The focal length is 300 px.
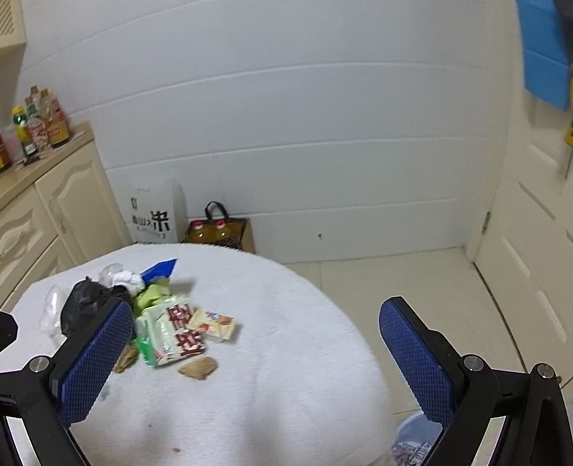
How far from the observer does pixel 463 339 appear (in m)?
0.984

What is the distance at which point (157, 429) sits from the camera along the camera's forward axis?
0.222 metres

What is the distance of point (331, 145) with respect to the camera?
1.083 m

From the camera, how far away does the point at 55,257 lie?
0.820 metres

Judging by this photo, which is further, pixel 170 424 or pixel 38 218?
pixel 38 218

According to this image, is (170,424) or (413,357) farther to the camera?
(170,424)

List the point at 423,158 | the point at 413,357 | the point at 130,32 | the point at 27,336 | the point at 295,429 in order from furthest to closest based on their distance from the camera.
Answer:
1. the point at 423,158
2. the point at 130,32
3. the point at 27,336
4. the point at 295,429
5. the point at 413,357

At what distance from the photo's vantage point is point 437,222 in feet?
4.227

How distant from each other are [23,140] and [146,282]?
1.054 m

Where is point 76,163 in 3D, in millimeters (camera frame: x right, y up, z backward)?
(-811, 262, -926)

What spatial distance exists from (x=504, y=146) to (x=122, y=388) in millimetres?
1361

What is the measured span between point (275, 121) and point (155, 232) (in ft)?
2.184

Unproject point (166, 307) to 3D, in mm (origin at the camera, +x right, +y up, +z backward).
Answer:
(-131, -84, -306)

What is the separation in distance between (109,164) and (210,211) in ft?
1.633

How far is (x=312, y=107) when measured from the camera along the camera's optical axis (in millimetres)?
995

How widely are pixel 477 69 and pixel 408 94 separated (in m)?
0.346

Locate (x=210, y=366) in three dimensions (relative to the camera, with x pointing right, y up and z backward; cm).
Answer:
(-7.5, -13.9, -28.0)

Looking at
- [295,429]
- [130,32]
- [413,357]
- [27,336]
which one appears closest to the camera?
[413,357]

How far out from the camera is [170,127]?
3.362 ft

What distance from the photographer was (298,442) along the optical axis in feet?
0.702

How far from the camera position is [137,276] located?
32.6cm

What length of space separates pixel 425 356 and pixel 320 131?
105.8cm

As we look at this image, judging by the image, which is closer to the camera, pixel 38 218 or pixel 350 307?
pixel 38 218
